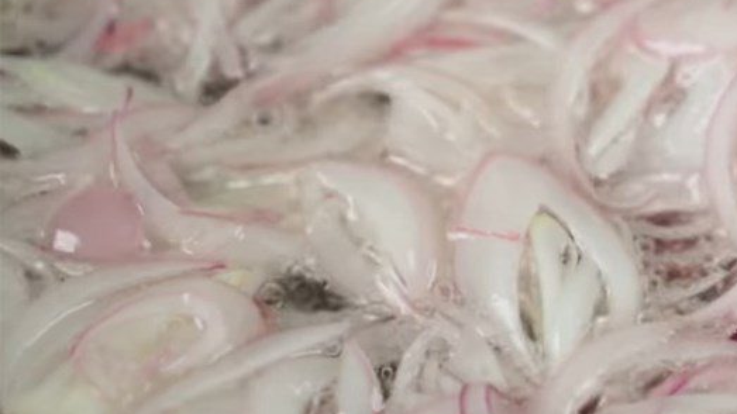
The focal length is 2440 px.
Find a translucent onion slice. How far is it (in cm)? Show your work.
Position in the image: (505, 240)
Edge pixels: (471, 180), (609, 324)
Size in pixels = sqrt((609 - 471)**2 + (324 - 180)**2) = 199 px
Actual size ~ 2.3 cm
Depth = focal length * actual size / size in pixels = 2440 * 2.3 / 199 = 28.2 cm
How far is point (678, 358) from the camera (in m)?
0.27
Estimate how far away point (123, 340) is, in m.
0.27
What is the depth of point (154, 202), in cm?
28.4
